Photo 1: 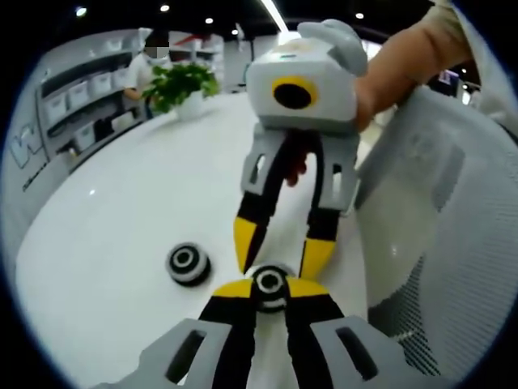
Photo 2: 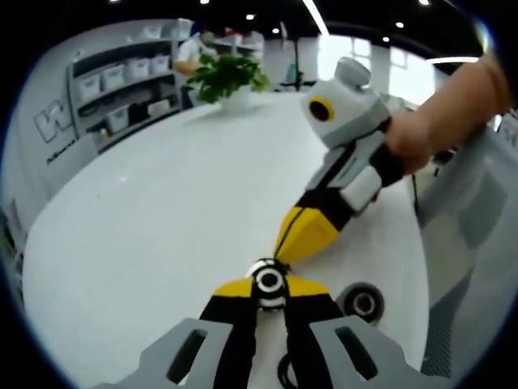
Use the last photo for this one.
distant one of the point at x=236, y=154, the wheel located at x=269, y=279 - The point at x=236, y=154.
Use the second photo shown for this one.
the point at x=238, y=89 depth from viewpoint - 60.6 cm.
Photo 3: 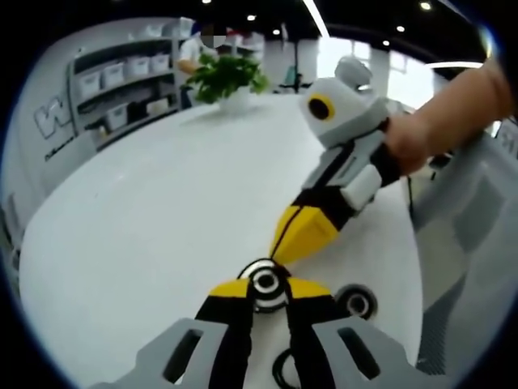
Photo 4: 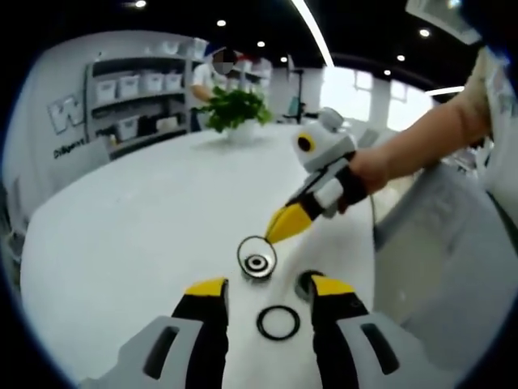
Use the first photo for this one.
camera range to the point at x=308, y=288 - 8.8 cm.
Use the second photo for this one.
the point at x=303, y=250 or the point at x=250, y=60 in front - The point at x=303, y=250.
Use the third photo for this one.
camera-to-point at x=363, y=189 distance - 10.1 cm.
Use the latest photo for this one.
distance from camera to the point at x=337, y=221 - 32.0 cm.
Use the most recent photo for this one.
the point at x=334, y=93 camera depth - 392.0 cm.
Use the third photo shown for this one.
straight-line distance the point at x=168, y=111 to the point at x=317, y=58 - 409.0 cm.
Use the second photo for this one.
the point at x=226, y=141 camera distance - 40.1 cm.
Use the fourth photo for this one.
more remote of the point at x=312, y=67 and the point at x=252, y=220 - The point at x=312, y=67.
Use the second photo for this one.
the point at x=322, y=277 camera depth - 13.8 cm.
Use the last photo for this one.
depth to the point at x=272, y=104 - 466.3 cm.
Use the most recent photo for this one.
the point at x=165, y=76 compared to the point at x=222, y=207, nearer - The point at x=222, y=207.
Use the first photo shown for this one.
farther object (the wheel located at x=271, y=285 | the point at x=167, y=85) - The point at x=167, y=85.
